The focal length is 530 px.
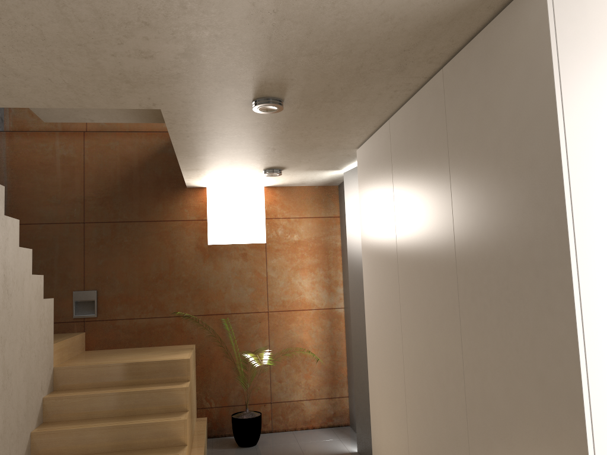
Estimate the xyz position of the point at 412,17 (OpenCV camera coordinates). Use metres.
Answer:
(0.42, -0.81, 2.04)

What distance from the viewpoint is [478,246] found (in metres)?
2.21

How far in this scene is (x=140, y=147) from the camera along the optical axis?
5401mm

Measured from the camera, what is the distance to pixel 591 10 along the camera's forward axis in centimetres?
174

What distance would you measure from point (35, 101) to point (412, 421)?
272 cm

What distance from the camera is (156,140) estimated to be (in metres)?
5.43

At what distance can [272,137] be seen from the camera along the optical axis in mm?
3671

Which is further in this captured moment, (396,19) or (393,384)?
(393,384)

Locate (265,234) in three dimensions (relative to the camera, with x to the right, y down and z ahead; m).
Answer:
(-0.40, 0.07, 5.52)

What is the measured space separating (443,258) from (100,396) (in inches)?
111

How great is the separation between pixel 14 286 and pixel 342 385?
3332 mm

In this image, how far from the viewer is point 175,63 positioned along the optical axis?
7.78 ft

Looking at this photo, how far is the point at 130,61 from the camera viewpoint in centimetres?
233

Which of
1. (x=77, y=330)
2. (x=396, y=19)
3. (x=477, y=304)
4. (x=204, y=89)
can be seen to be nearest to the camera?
(x=396, y=19)

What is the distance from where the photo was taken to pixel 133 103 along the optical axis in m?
2.87

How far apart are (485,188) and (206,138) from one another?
2103 millimetres

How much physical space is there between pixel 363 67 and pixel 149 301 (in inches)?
143

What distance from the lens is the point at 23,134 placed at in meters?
5.23

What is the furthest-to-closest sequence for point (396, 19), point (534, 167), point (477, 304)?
point (477, 304) > point (396, 19) > point (534, 167)

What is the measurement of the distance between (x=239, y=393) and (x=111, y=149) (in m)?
2.80

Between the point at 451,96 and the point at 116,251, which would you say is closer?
the point at 451,96

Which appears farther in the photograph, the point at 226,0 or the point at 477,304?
the point at 477,304

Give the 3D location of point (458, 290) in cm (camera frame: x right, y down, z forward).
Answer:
(71, 29, 240)
